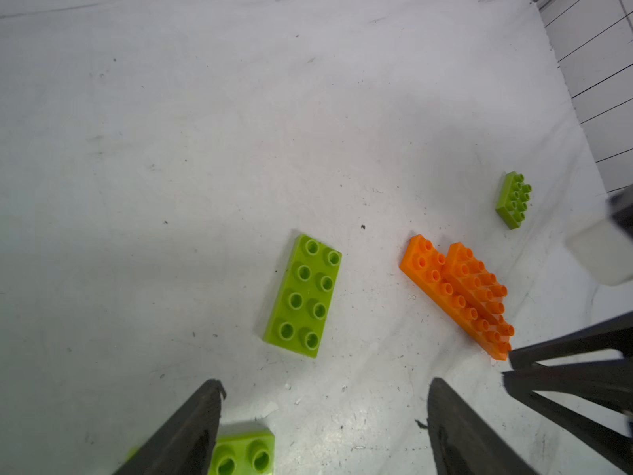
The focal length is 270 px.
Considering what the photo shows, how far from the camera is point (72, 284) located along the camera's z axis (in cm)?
11.5

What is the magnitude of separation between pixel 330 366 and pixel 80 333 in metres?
0.13

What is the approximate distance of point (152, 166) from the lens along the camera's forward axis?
0.14 metres

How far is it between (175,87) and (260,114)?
0.171 ft

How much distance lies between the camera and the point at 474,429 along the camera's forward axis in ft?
0.23

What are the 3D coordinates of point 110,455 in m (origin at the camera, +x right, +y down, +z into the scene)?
(-0.086, 0.085, 0.109)

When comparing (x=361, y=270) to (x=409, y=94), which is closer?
(x=361, y=270)

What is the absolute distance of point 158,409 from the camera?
0.12 metres

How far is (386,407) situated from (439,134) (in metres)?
0.24

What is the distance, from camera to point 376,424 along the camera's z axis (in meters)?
0.17

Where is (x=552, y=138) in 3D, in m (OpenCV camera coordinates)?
(0.376, -0.148, 0.431)

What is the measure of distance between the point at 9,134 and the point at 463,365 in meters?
0.31

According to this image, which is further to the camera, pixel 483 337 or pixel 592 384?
pixel 483 337

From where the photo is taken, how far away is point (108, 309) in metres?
0.12

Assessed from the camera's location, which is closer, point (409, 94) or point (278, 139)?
point (278, 139)

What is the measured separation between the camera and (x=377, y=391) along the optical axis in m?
0.18

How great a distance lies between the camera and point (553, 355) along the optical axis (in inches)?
7.21

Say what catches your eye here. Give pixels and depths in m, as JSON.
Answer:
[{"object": "green brick", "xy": [303, 296], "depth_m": 0.156}]
